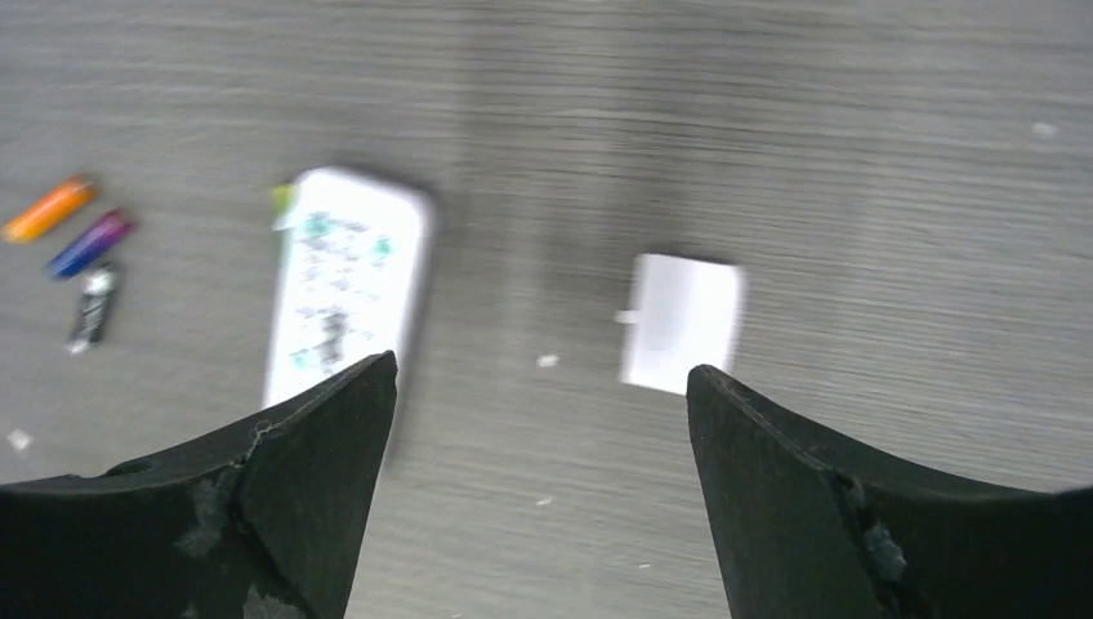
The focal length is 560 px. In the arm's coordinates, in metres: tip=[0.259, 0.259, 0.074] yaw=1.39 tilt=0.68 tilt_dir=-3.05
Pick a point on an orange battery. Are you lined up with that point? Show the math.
Orange battery: pixel (74, 192)
Where the gripper would land if lowered straight down: (576, 320)
Gap right in the picture ≈ -0.206 m
Gap up in the picture ≈ 0.045 m
Picture right, in the arm's axes = (cos(yaw), sin(yaw)) = (cos(1.39), sin(1.39)) = (0.180, 0.984)
Picture up, in the arm's axes = (-sin(yaw), cos(yaw)) = (-0.984, 0.180)
Move = gap right × picture right + gap up × picture up = -0.206 × (0.180, 0.984) + 0.045 × (-0.984, 0.180) = (-0.081, -0.195) m
New position = tip + move = (0.259, 0.259) + (-0.081, -0.195) = (0.178, 0.064) m
Length of the move = √((-0.081)² + (-0.195)²) = 0.211 m
Lined up (within 0.02 m)? 0.211 ≥ 0.02, so no
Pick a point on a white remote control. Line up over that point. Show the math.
White remote control: pixel (355, 225)
Where the gripper would land if lowered straight down: (576, 320)
Gap right in the picture ≈ -0.074 m
Gap up in the picture ≈ 0.035 m
Picture right, in the arm's axes = (cos(yaw), sin(yaw)) = (cos(1.39), sin(1.39)) = (0.180, 0.984)
Picture up, in the arm's axes = (-sin(yaw), cos(yaw)) = (-0.984, 0.180)
Move = gap right × picture right + gap up × picture up = -0.074 × (0.180, 0.984) + 0.035 × (-0.984, 0.180) = (-0.048, -0.067) m
New position = tip + move = (0.259, 0.259) + (-0.048, -0.067) = (0.211, 0.192) m
Length of the move = √((-0.048)² + (-0.067)²) = 0.082 m
Lined up already (within 0.02 m)? 0.082 ≥ 0.02, so no
